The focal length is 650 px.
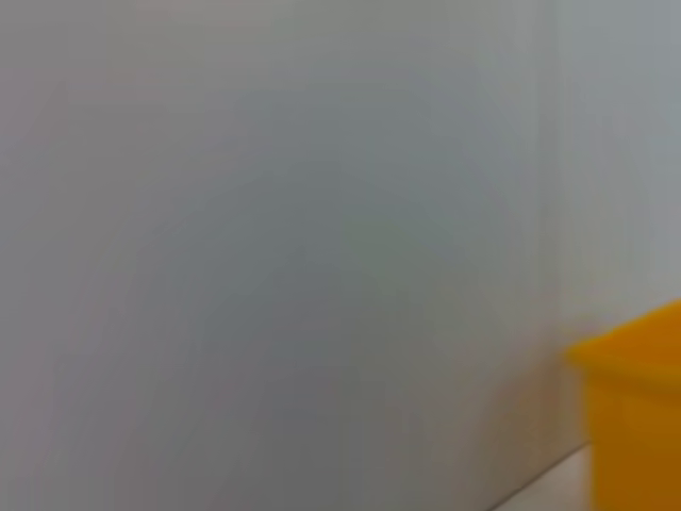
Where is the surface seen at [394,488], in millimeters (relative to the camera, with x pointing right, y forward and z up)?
(37, 393, -139)

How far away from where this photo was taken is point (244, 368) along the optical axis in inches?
12.69

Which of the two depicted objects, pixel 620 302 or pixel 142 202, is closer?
pixel 142 202

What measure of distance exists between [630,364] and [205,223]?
0.288 metres

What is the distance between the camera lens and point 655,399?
41.0cm

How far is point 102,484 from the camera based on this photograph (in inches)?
11.27

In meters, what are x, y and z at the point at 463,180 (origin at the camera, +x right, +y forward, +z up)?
(0.079, 0.394, 0.047)

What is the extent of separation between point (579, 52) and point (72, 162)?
1.107 ft

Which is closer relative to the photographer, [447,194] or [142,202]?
[142,202]

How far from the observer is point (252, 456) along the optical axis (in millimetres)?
332

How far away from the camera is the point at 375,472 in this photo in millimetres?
382

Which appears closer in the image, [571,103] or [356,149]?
[356,149]

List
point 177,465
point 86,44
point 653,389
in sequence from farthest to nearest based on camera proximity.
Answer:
point 653,389
point 177,465
point 86,44

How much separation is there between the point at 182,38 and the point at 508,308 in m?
0.271

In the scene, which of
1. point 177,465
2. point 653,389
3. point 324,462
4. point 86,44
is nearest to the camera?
point 86,44

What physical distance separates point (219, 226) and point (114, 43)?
89mm

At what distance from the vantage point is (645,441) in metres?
0.426

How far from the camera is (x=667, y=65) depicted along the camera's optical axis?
1.653ft

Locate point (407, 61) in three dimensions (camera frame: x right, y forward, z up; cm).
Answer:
(4.0, 35.5, 10.8)

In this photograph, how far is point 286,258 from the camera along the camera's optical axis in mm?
327

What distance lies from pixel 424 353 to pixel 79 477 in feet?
0.666

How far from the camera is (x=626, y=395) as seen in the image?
0.428 meters

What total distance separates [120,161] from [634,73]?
0.384m
